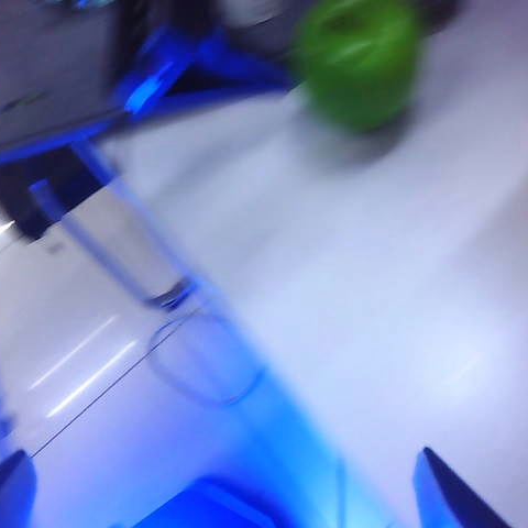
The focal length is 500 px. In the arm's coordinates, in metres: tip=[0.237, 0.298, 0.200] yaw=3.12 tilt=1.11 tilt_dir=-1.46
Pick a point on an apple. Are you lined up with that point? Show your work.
Apple: at (360, 62)
Going straight down, the gripper lands at: (348, 526)
Error right in the picture ≈ 0.030 m
Error up in the picture ≈ 0.230 m
Picture right, in the arm's axes = (cos(yaw), sin(yaw)) = (cos(3.12), sin(3.12)) = (-1.000, 0.022)
Picture up, in the arm's axes = (-sin(yaw), cos(yaw)) = (-0.022, -1.000)
Move = error right · picture right + error up · picture up = 0.030 · (-1.000, 0.022) + 0.230 · (-0.022, -1.000) = (-0.035, -0.229) m
Target = tip + move = (0.237, 0.298) + (-0.035, -0.229) = (0.202, 0.069) m
Length of the move = √((-0.035)² + (-0.229)²) = 0.232 m
Lined up (within 0.02 m)? 0.232 ≥ 0.02, so no
